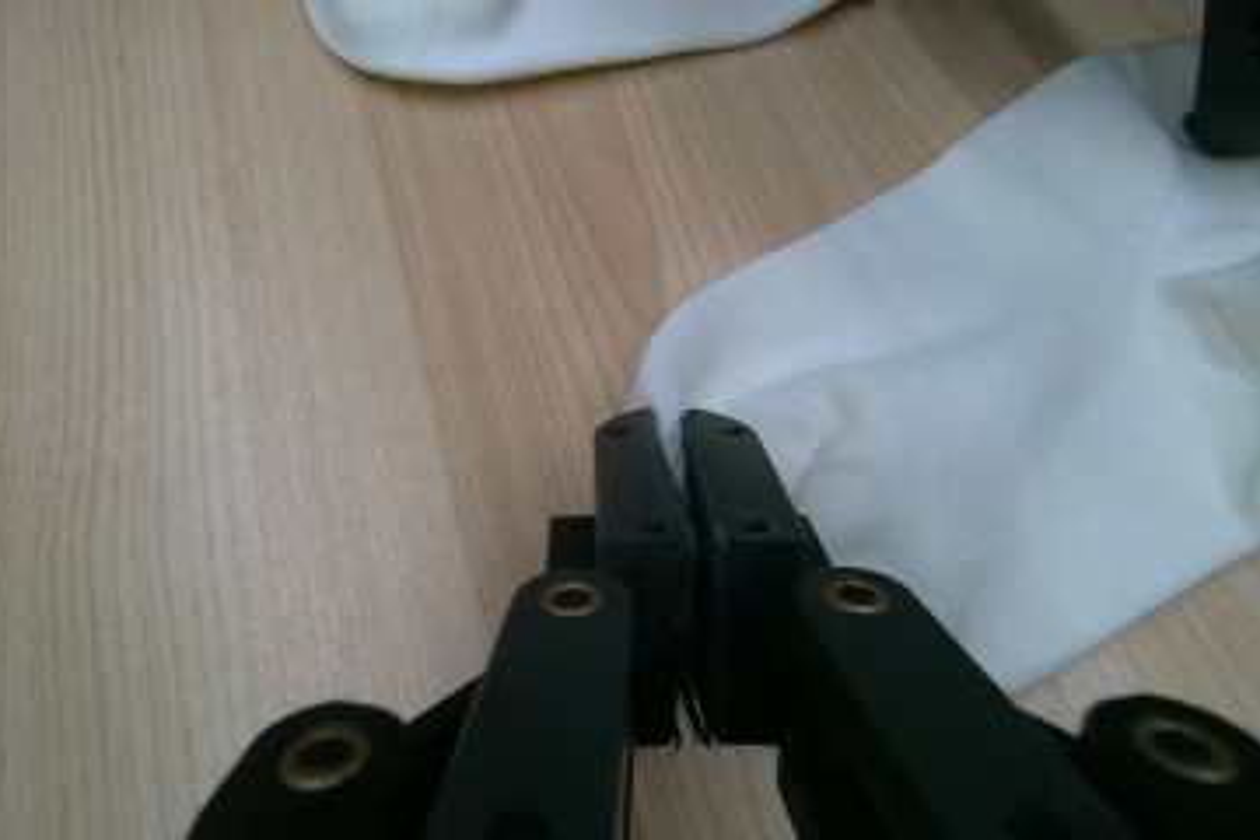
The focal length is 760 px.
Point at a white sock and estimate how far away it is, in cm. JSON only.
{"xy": [1027, 362], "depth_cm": 11.2}
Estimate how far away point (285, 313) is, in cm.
12.5
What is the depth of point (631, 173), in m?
0.143
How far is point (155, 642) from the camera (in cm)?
10.1
